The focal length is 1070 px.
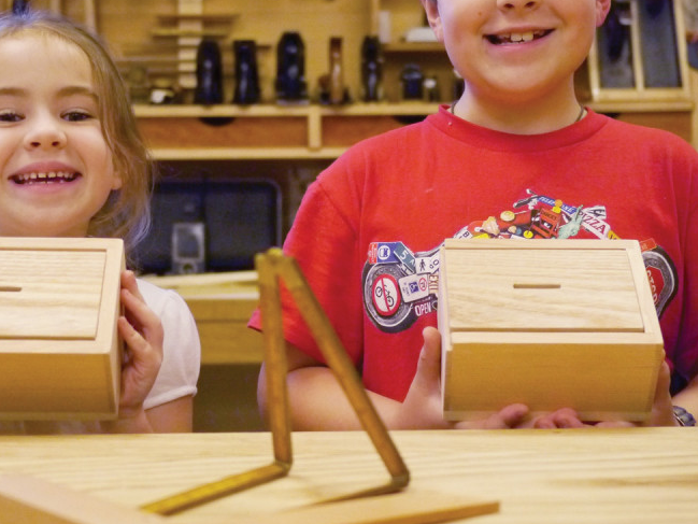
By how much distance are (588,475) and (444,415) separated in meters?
0.20

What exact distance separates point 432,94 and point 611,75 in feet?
1.76

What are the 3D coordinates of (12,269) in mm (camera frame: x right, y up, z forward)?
(-265, -6, 844)

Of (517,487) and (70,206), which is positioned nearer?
(517,487)

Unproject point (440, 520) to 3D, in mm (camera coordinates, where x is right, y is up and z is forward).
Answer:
(51, -144, 608)

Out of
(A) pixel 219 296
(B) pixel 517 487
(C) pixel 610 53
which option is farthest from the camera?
(C) pixel 610 53

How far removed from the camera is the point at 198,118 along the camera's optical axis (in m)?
3.07

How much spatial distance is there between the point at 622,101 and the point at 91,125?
83.6 inches

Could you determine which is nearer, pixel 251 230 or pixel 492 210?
pixel 492 210

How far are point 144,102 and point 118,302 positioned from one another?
2.36 meters

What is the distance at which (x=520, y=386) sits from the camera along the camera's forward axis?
0.85 m

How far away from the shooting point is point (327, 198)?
132 centimetres

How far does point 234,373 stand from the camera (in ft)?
10.7

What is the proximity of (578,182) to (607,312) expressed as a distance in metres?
0.50

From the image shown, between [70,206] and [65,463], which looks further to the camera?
[70,206]

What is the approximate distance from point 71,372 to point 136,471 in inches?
5.2

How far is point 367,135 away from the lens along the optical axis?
308 centimetres

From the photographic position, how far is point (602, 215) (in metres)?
1.29

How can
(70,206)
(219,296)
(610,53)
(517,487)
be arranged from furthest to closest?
(610,53) > (219,296) > (70,206) > (517,487)

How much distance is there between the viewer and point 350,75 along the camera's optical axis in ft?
11.2

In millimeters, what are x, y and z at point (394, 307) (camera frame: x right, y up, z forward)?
(54, -53, 1279)

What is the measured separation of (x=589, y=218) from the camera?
129cm

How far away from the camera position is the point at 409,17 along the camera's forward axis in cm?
347
